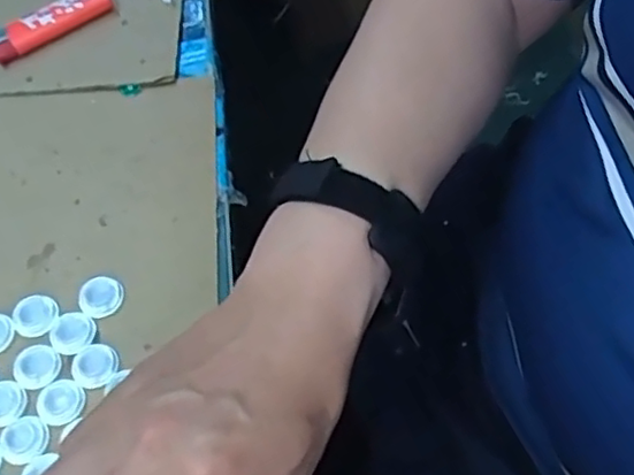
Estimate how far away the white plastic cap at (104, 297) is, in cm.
36.6
